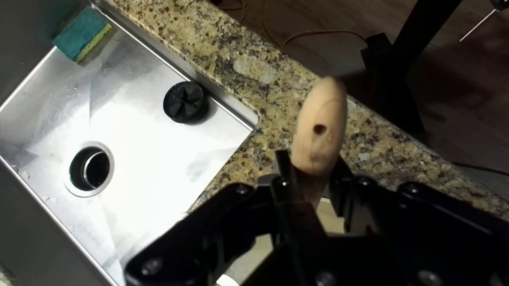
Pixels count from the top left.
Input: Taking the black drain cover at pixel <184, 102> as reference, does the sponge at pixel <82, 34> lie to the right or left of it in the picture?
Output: left
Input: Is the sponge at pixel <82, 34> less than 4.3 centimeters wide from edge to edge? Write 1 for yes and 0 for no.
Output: 0
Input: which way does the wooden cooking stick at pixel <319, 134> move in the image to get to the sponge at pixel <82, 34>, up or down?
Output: up
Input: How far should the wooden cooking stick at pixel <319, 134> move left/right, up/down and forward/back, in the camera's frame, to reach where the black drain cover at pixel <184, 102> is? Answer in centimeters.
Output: 16.4 centimeters to the left, 7.3 centimeters up and 41.5 centimeters forward
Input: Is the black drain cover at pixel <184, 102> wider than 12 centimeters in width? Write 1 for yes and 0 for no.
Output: 0
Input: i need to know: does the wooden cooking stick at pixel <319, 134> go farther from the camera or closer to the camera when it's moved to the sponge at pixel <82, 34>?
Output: farther
